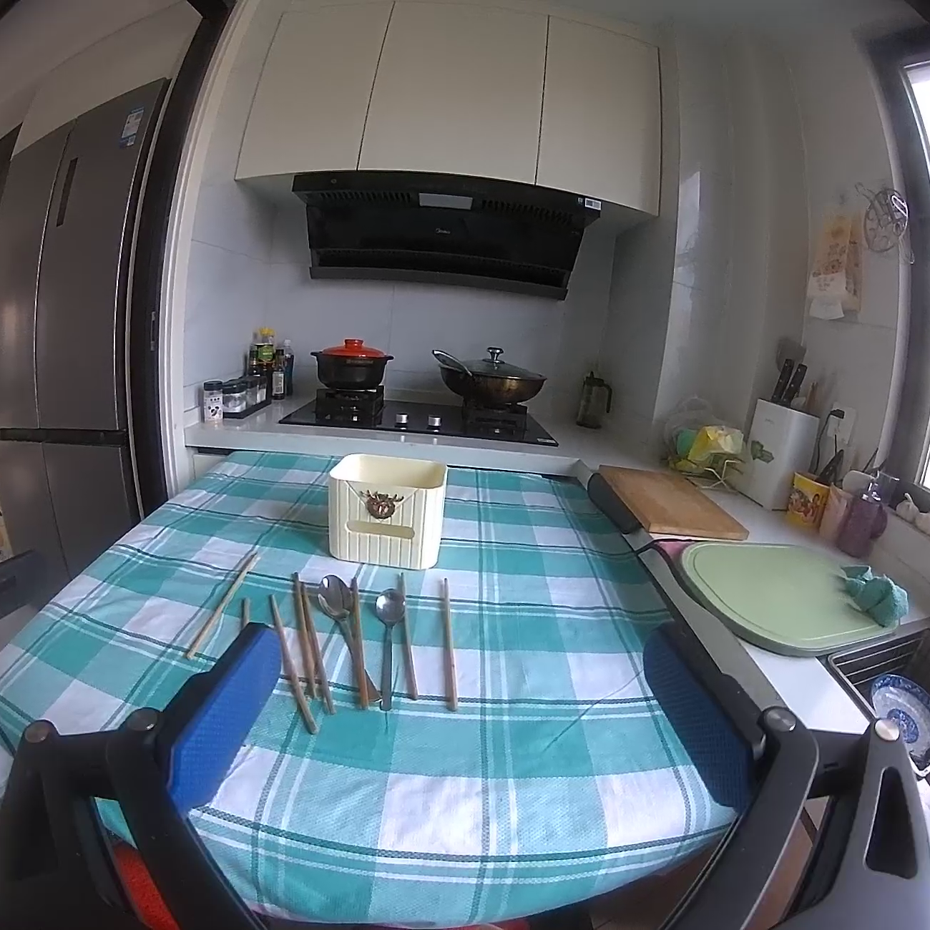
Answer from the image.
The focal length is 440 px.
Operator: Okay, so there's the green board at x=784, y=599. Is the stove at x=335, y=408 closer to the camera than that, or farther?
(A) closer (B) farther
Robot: (B) farther
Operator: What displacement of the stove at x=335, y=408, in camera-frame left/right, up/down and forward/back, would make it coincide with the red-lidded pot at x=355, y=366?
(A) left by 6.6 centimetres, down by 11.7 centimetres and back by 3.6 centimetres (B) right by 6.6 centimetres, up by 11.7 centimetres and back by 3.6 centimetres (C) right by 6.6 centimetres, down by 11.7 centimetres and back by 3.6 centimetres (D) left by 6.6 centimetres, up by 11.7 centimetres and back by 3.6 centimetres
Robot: (B) right by 6.6 centimetres, up by 11.7 centimetres and back by 3.6 centimetres
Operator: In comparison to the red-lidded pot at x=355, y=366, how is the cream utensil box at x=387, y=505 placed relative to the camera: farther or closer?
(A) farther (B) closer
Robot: (B) closer
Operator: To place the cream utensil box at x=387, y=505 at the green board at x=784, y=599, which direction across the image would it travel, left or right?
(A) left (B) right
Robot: (B) right
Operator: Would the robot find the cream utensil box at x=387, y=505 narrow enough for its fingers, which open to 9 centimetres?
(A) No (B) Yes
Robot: (A) No
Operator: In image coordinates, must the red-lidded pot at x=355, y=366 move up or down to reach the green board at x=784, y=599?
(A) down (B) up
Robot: (A) down
